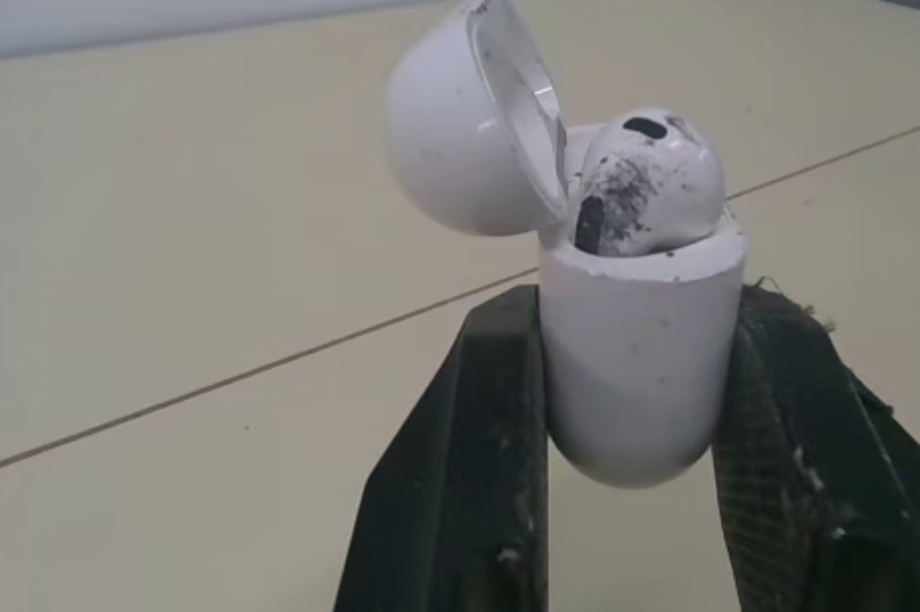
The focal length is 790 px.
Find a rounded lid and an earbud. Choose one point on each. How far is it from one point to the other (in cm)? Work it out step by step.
Rounded lid: pixel (473, 110), depth ≈ 6.6 cm
Earbud: pixel (650, 193), depth ≈ 7.1 cm
Offset across the image ≈ 1.7 cm
Depth offset = 7.1 - 6.6 = 0.5 cm
Distance = √(offset across the image² + depth offset²) = √(1.7² + 0.5²) = 1.8 cm
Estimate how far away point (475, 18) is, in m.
0.071
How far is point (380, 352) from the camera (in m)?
0.257
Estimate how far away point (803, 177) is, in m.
0.382
